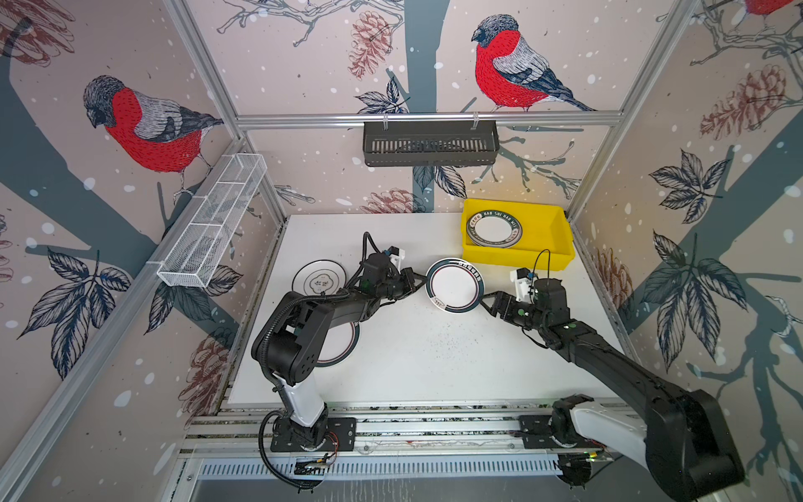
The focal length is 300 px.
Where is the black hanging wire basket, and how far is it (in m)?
(396, 144), 1.104 m
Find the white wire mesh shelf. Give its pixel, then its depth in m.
(191, 261), 0.712 m
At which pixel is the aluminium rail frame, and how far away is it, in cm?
(382, 430), 75.6 cm
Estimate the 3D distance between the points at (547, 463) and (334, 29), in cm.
120.3
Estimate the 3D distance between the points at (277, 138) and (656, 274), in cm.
122.7
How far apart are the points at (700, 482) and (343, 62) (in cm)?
110.6
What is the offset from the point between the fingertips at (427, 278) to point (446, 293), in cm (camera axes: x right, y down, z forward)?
5.8, 4.4, 0.0
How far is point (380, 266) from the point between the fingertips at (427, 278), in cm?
21.2
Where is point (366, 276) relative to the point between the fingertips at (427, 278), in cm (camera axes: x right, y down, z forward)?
-16.1, -2.5, -15.8
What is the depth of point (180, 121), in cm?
77.7
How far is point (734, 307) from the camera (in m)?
0.618
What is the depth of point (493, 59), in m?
0.872
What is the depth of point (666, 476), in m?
0.418
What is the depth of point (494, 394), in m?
0.815
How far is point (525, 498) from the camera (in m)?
0.692
